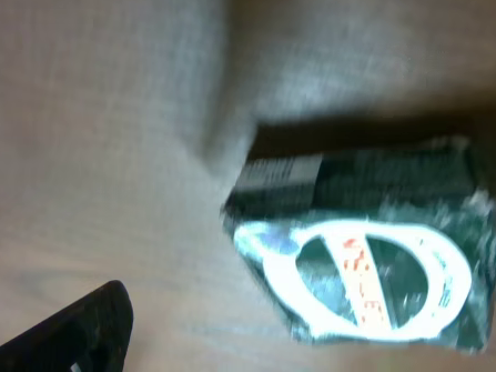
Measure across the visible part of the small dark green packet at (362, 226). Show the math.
Actual span ≈ 5.4 cm
Edge pixels: (354, 151), (376, 341)
Span in pixels = sqrt((376 - 354)^2 + (341 - 151)^2) = 191 px
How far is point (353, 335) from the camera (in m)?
0.102
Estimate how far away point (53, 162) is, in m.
0.123
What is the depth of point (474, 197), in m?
0.074
